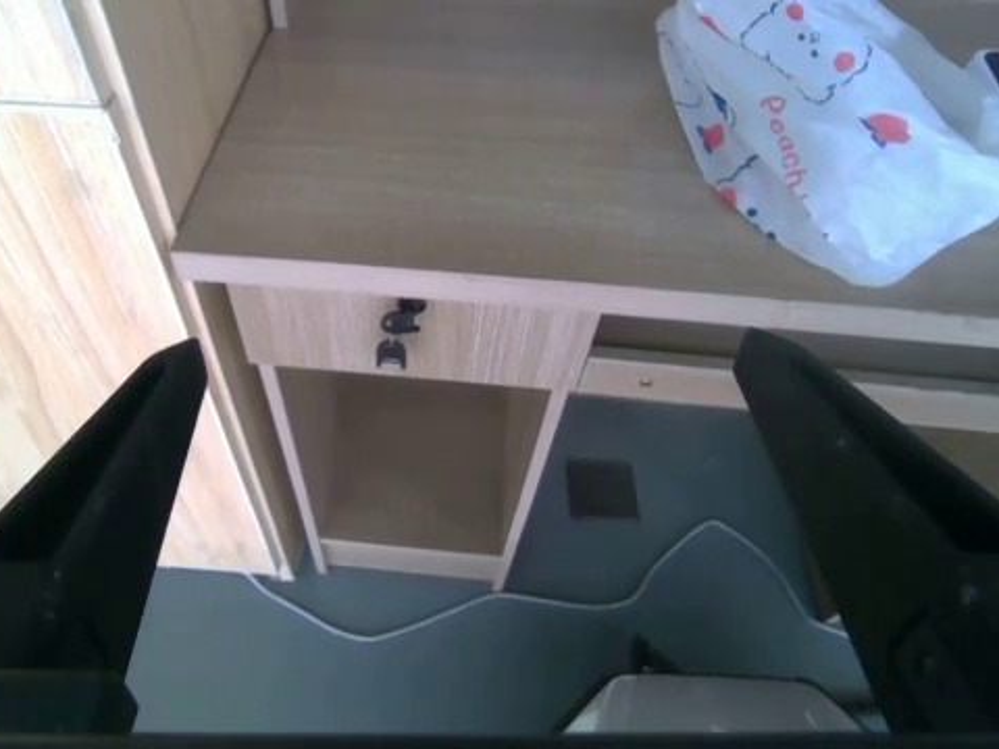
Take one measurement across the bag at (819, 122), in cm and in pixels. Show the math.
Physical size: about 19.6 cm
Edge pixels: (714, 188), (935, 50)
Size in the image = sqrt((935 - 714)^2 + (188 - 50)^2) = 261 px
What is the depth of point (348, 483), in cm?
103.8
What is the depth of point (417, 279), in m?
0.490
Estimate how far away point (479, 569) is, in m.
1.031
